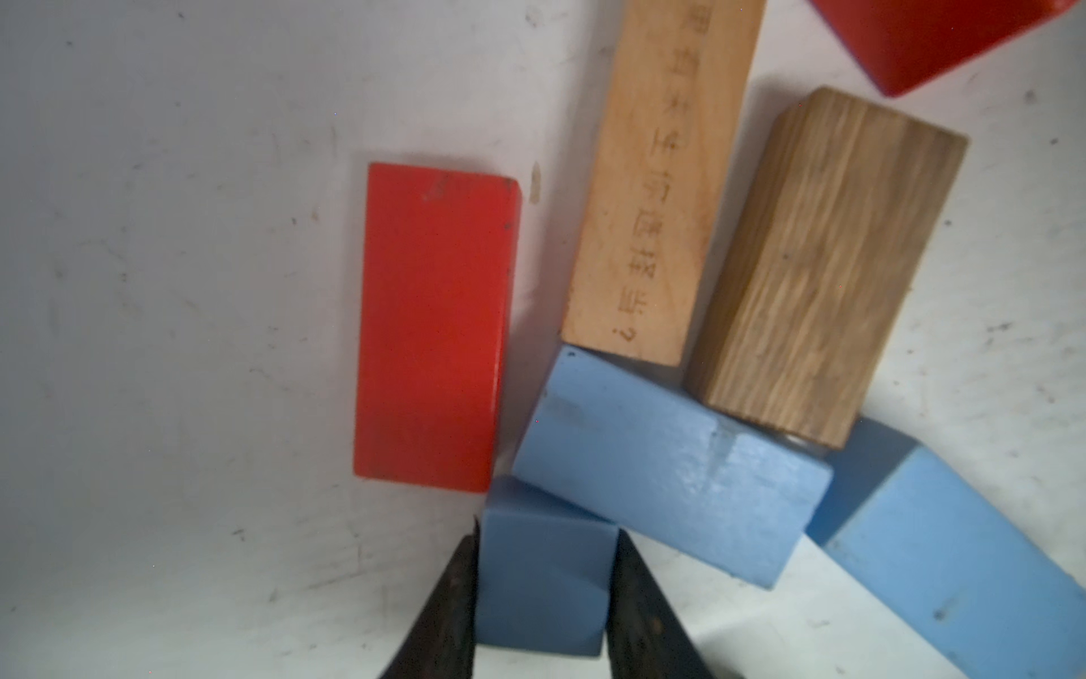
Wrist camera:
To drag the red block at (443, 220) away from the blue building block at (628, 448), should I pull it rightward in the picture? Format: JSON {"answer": "no"}
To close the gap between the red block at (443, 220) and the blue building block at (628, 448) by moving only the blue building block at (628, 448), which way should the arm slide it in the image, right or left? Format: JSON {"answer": "left"}
